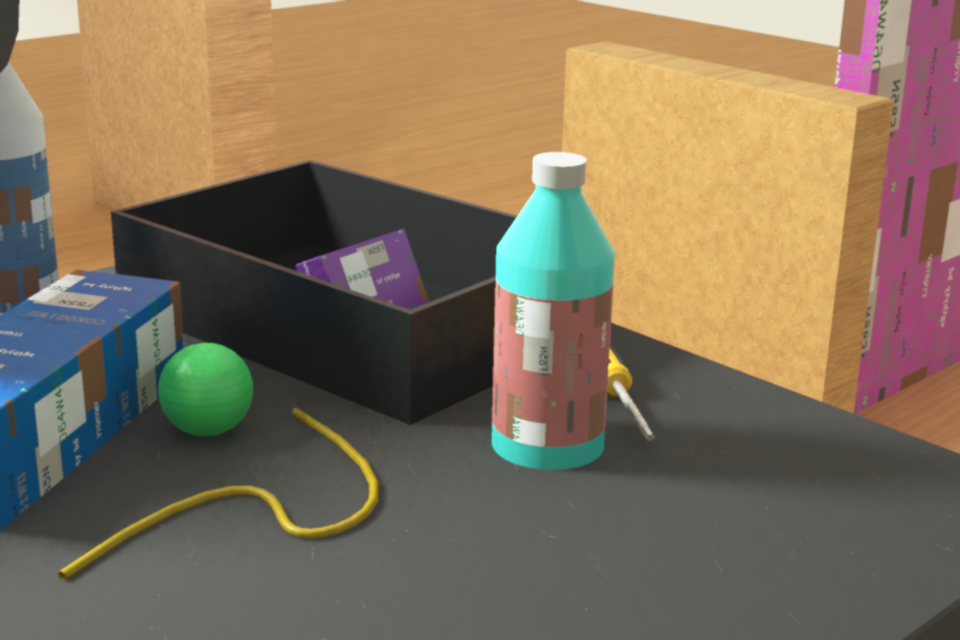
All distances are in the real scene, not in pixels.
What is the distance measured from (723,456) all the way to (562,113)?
12.522ft

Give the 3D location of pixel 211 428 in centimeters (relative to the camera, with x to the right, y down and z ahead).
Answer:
(-16.1, 6.5, 84.8)

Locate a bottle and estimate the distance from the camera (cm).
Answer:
(552, 324), 80.2 cm

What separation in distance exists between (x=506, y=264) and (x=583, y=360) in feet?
0.234

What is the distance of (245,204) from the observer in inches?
44.57

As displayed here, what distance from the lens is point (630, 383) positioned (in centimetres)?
92.8

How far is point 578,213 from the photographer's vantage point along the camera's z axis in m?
0.799

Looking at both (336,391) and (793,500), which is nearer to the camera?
(793,500)

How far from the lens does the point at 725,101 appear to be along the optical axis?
2118 millimetres

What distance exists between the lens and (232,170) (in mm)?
3183

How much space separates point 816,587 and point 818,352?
142.4cm

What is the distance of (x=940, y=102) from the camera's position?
94.69 inches

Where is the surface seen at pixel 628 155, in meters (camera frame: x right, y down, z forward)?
(0.239, -0.265, 2.284)

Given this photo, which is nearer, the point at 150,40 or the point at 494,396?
the point at 494,396

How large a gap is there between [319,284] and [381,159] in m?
3.161

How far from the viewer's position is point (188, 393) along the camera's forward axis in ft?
2.744

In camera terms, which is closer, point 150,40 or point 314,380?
point 314,380

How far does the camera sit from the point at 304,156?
13.279ft
